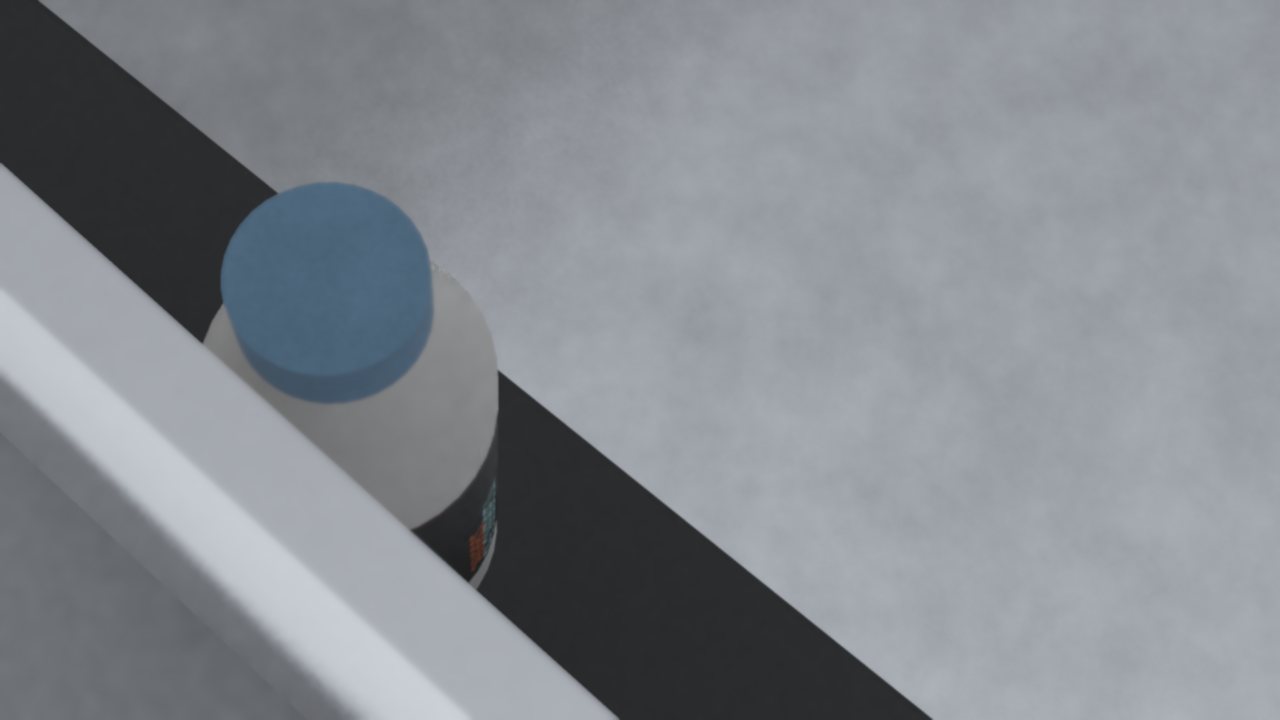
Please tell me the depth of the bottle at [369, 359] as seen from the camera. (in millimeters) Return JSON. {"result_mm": 264}
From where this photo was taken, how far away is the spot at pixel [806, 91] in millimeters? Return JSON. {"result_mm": 1289}
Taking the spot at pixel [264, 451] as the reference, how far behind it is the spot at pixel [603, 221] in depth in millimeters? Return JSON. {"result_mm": 1065}
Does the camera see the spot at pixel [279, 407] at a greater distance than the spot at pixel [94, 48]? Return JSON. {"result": false}
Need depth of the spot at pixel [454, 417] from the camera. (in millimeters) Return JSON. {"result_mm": 298}
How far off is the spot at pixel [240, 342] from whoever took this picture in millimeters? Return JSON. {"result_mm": 269}
